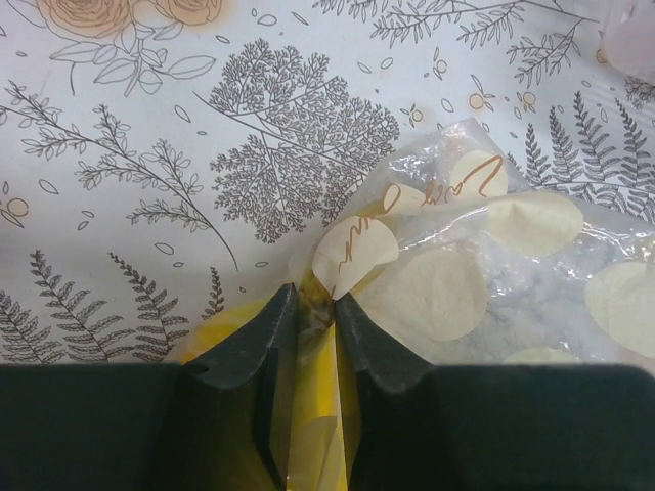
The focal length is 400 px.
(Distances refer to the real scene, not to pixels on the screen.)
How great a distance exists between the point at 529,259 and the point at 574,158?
6.5 centimetres

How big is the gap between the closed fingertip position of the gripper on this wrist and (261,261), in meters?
0.050

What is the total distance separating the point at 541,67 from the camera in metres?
0.219

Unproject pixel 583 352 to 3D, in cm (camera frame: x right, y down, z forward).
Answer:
(16.6, 6.5, 24.9)

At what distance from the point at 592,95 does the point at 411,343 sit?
7.04 inches

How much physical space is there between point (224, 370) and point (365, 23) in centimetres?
18.0

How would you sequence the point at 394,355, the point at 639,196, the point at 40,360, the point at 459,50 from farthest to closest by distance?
the point at 639,196
the point at 459,50
the point at 40,360
the point at 394,355

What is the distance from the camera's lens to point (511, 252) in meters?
0.221

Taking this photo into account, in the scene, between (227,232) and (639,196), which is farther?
(639,196)

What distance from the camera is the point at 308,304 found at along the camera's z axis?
146 mm

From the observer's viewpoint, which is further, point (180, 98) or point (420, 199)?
point (420, 199)

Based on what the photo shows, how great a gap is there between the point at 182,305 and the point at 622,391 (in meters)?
0.175

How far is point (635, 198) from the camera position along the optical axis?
24.7 cm

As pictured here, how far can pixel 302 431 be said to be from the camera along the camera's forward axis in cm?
14.6

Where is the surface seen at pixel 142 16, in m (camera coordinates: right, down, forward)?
(-0.074, -0.097, 0.166)

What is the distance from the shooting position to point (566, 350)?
0.245 meters

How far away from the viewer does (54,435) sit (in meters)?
0.030

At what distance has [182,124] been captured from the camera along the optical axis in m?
0.175

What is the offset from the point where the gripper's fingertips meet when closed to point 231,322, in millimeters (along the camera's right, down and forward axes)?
(-38, 15, 32)

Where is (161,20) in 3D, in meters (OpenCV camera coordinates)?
(-0.067, -0.097, 0.168)

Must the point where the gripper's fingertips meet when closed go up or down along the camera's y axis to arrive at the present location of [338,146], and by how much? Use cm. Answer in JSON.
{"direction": "up", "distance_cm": 6.7}

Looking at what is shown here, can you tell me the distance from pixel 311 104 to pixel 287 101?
12 mm

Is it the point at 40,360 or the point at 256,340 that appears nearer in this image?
the point at 256,340

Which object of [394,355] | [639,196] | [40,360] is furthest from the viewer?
[639,196]

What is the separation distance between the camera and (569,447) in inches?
1.15

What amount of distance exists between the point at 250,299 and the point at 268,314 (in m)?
0.081

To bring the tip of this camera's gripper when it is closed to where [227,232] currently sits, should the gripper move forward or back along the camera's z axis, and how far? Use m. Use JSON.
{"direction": "forward", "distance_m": 0.036}
